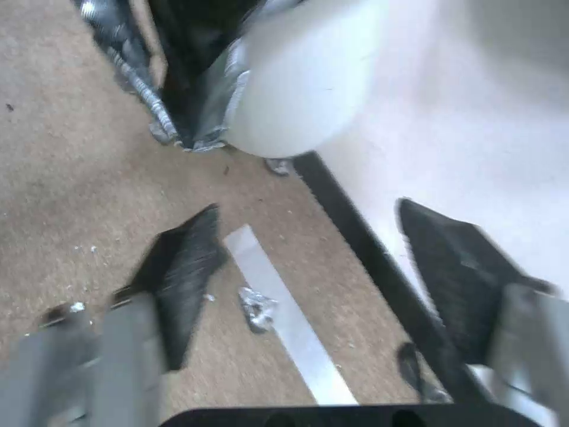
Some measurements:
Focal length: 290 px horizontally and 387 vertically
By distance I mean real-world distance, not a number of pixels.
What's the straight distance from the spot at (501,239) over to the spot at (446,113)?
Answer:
0.148 meters
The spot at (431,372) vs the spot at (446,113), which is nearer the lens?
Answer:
the spot at (446,113)
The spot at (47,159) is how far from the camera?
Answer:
0.398 meters
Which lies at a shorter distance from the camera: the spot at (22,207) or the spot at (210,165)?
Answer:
the spot at (22,207)
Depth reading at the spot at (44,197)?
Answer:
0.373 meters
